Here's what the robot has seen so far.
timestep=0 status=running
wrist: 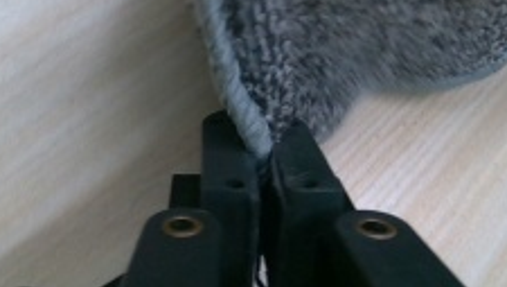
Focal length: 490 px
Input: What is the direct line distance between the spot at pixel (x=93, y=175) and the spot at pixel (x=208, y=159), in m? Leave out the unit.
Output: 0.033
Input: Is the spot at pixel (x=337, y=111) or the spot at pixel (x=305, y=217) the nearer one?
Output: spot at pixel (x=305, y=217)
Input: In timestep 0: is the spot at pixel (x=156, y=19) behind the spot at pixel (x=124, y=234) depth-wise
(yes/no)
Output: yes
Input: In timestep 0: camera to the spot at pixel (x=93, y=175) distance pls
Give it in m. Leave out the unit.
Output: 0.103
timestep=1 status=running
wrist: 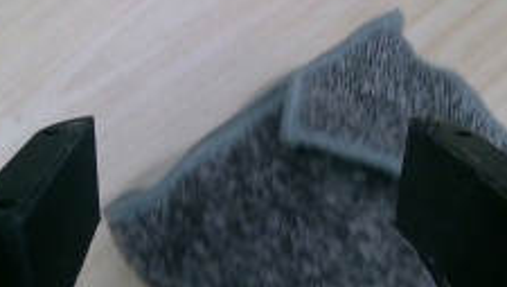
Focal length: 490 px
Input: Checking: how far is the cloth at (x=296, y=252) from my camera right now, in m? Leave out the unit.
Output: 0.177
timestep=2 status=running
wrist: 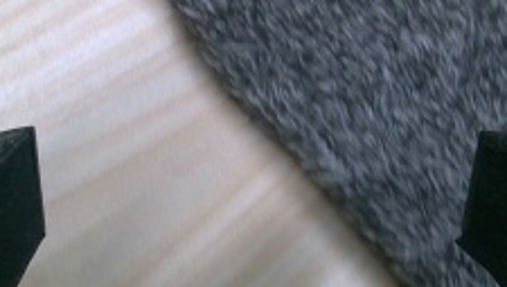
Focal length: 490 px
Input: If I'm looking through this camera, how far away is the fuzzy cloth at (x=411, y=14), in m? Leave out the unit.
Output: 0.161
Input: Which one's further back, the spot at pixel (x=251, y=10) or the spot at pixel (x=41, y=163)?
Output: spot at pixel (x=251, y=10)
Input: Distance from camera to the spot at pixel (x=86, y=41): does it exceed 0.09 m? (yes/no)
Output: yes
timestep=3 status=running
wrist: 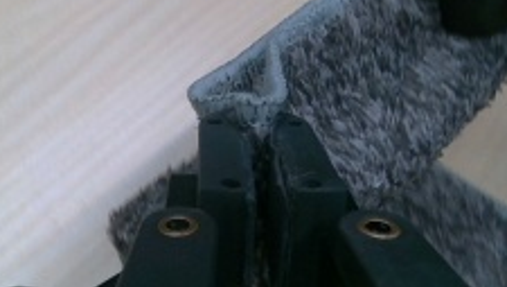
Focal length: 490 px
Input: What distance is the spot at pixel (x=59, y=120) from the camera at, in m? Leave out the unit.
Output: 0.212
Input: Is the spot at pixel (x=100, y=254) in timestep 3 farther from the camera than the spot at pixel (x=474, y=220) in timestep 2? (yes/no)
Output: yes
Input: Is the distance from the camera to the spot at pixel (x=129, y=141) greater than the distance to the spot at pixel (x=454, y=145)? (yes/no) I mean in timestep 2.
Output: no
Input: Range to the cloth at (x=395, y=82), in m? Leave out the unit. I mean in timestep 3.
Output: 0.140
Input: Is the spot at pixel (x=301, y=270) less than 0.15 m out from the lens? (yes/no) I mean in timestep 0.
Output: yes
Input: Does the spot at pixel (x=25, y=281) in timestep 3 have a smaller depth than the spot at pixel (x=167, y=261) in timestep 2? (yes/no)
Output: no
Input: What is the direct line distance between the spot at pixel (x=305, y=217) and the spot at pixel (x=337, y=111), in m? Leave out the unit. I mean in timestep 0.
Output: 0.053
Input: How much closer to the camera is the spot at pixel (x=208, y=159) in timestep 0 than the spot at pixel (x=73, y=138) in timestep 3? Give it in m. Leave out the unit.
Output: 0.124
